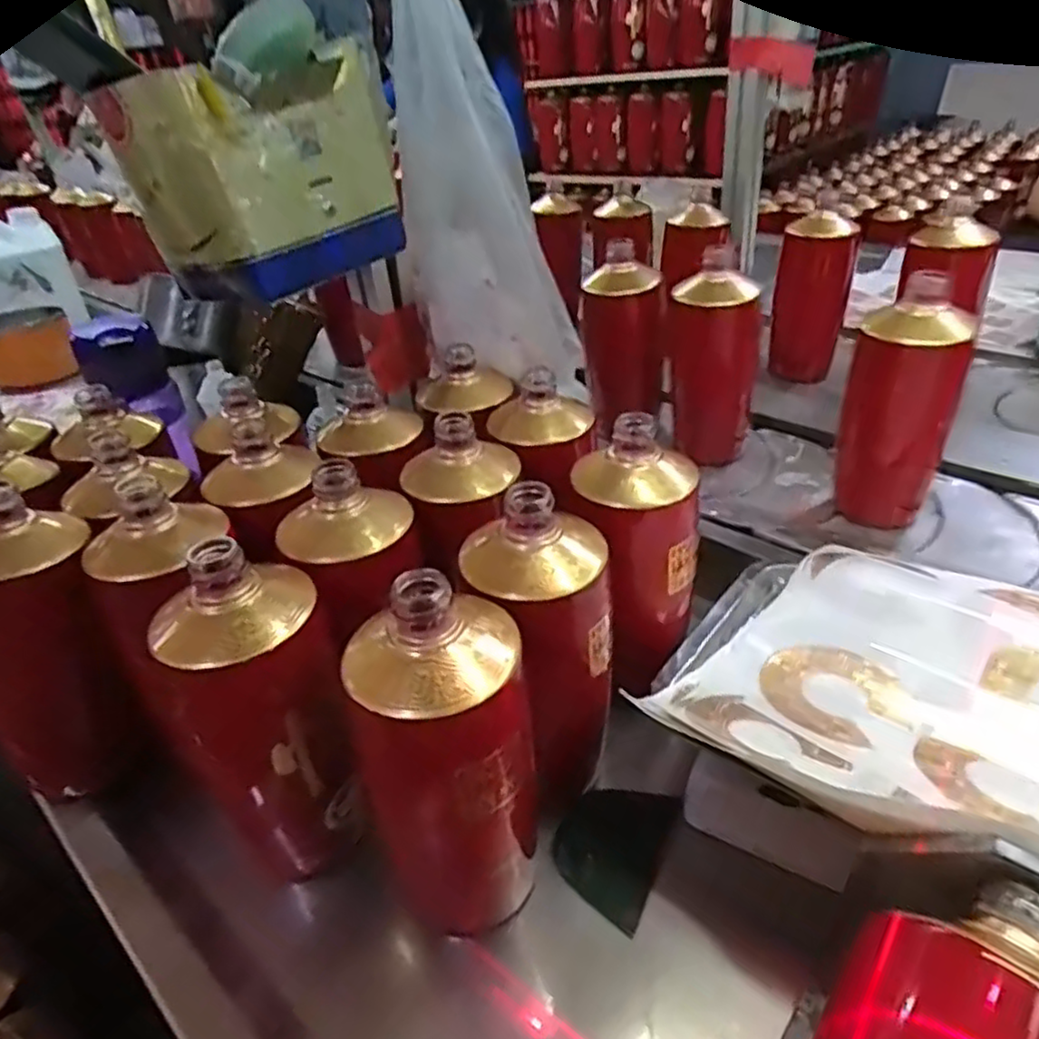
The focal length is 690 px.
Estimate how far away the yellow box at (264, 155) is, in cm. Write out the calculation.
Endpoints: (137, 207), (387, 132)
Actual span ≈ 18.4 cm
Span in pixels = √((387 − 137)² + (207 − 132)²) = 261 px
Depth = focal length × actual span / span in pixels = 690 × 18.4 / 261 = 48.6 cm
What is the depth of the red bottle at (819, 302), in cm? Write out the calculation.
Endpoints: (829, 197), (792, 382)
Actual span ≈ 21.8 cm
Span in pixels = √((829 − 792)² + (382 − 197)²) = 189 px
Depth = focal length × actual span / span in pixels = 690 × 21.8 / 189 = 79.6 cm
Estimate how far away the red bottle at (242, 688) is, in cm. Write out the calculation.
Endpoints: (204, 541), (310, 877)
Actual span ≈ 18.7 cm
Span in pixels = √((310 − 204)² + (877 − 541)²) = 352 px
Depth = focal length × actual span / span in pixels = 690 × 18.7 / 352 = 36.7 cm
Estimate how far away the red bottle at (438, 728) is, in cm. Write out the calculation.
Endpoints: (419, 568), (466, 935)
Actual span ≈ 17.6 cm
Span in pixels = √((466 − 419)² + (935 − 568)²) = 370 px
Depth = focal length × actual span / span in pixels = 690 × 17.6 / 370 = 32.8 cm
